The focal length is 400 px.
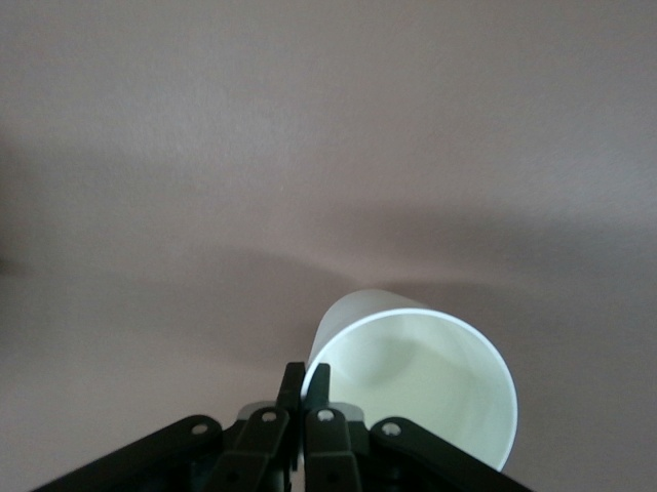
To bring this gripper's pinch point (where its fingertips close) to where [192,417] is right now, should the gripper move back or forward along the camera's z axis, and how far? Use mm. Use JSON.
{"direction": "back", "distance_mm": 51}

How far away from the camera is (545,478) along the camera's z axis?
267 millimetres

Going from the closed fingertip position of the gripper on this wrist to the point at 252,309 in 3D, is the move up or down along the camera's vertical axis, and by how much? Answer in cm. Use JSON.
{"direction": "up", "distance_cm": 2.4}

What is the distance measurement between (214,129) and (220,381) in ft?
0.55

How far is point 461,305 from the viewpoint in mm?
250

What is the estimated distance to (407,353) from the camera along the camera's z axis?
22.0 centimetres

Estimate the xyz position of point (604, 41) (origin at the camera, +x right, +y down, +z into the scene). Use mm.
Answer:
(151, -116, 218)

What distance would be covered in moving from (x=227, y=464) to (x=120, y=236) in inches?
8.35

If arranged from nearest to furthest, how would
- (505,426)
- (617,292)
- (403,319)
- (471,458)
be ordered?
1. (471,458)
2. (505,426)
3. (403,319)
4. (617,292)

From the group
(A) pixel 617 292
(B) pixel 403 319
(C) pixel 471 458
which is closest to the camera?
(C) pixel 471 458

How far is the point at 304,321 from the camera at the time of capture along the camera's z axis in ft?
0.85

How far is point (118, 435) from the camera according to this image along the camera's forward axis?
28.5cm

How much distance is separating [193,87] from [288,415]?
0.664 ft

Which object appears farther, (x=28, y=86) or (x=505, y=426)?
(x=28, y=86)

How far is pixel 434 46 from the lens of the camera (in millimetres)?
225

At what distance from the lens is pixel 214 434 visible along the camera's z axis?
0.357ft

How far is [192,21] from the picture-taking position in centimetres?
23.2

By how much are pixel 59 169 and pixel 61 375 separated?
145 mm

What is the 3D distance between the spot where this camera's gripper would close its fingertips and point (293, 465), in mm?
34

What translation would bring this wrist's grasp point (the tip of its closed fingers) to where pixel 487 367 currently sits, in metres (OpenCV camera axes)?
(0.075, -0.014, 0.000)

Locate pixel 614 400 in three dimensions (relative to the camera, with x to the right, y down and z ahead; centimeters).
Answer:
(18.2, 9.7, 25.4)

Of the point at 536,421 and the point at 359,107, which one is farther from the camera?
the point at 536,421

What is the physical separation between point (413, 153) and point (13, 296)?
0.28m

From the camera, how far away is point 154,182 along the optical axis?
25.0 cm

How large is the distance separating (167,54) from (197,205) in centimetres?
9.1

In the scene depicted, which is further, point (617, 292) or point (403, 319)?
point (617, 292)

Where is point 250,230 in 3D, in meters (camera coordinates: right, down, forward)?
(-0.051, -0.013, 0.251)
